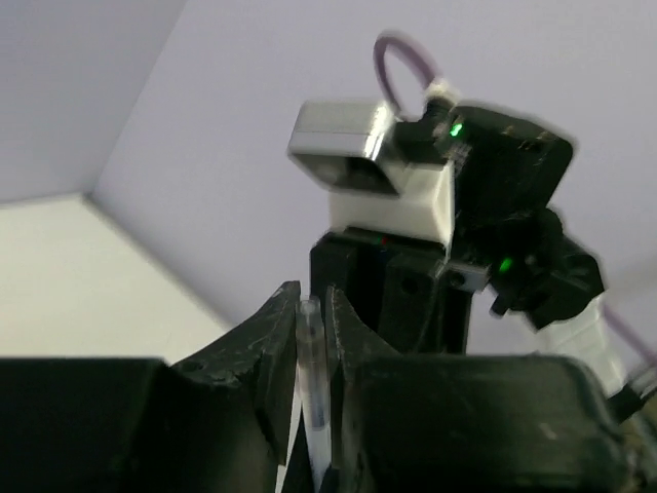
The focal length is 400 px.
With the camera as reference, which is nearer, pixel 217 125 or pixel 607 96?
pixel 607 96

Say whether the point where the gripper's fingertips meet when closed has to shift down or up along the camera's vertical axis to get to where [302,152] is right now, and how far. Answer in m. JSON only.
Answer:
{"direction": "up", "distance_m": 0.056}

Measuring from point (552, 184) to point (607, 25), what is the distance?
492 millimetres

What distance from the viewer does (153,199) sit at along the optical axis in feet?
2.734

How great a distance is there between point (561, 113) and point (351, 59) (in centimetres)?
33.5

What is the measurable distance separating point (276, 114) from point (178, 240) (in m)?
0.335

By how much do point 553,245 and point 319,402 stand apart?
0.182 m

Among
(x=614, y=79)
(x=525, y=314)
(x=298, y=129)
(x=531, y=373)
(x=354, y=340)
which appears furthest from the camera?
(x=614, y=79)

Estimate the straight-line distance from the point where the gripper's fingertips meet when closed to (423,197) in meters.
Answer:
0.062

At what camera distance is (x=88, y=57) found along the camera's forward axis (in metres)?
0.633

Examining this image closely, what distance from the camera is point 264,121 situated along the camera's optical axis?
0.732 meters

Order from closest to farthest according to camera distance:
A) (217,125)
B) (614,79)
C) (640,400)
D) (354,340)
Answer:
(354,340) < (640,400) < (614,79) < (217,125)

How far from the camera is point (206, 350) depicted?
0.283 ft

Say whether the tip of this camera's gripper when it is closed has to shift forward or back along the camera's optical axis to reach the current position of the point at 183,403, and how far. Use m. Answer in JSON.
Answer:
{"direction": "back", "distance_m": 0.106}

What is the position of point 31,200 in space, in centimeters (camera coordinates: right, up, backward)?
(-54.7, 9.1, -73.4)

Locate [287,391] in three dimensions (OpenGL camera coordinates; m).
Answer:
(-0.012, -0.041, -0.117)

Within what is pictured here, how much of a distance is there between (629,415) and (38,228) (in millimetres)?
878

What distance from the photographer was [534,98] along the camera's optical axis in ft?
1.957

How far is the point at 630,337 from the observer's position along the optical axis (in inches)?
24.84

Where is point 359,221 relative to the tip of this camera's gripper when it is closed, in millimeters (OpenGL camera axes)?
(21, 30, -42)

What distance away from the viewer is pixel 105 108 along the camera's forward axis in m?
0.736

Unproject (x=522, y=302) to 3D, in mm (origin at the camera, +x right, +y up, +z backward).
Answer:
(124, -33, -257)

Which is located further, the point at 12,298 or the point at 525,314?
the point at 12,298

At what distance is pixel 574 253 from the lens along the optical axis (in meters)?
0.254

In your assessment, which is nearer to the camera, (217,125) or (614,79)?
(614,79)

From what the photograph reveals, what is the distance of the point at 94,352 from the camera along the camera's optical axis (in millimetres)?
586

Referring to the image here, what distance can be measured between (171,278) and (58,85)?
38.3 cm
